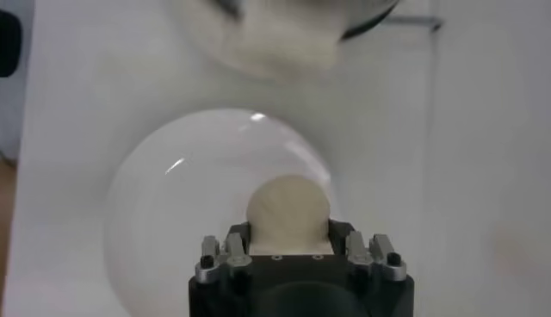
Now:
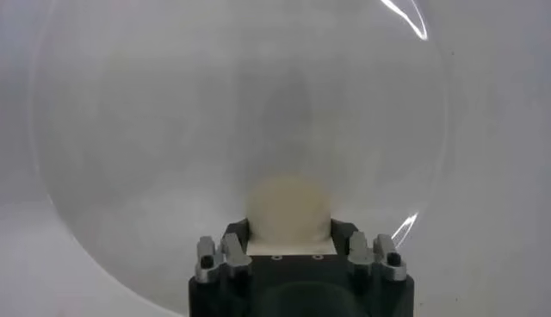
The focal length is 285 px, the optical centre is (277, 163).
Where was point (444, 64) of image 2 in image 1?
[343, 200]
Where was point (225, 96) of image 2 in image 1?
[210, 210]
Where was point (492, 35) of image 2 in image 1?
[374, 185]
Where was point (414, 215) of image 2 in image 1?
hidden
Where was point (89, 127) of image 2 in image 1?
[129, 223]
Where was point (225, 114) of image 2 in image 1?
[208, 220]
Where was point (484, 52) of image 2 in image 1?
[368, 194]
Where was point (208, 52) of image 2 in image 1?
[204, 184]
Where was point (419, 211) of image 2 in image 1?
hidden
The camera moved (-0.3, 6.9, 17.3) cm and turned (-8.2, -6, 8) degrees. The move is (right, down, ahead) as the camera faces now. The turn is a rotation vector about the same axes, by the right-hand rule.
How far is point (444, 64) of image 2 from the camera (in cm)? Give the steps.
In image 1: (343, 200)
Lens distortion: small
Without the rotation = (343, 200) rotated by (8.2, 6, -8) degrees = (377, 148)
Parallax in y = 148 - 64 = 84 px
Pixels from centre = 148 - 163 = -15 px
Depth = (focal length × move down - pixels from centre × move ahead) / parallax = (285 × 6.9 - (-15) × 17.3) / 84 = (1966.5 - (-259.5)) / 84 = 2226 / 84 = 26.5 cm
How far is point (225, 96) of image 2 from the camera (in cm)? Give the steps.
In image 1: (210, 210)
Lens distortion: small
Without the rotation = (210, 210) rotated by (8.2, 6, -8) degrees = (246, 175)
Parallax in y = 175 - 96 = 79 px
Pixels from centre = 175 - 163 = 12 px
Depth = (focal length × move down - pixels from centre × move ahead) / parallax = (285 × 6.9 - 12 × 17.3) / 79 = (1966.5 - 207.6) / 79 = 1758.9 / 79 = 22.3 cm
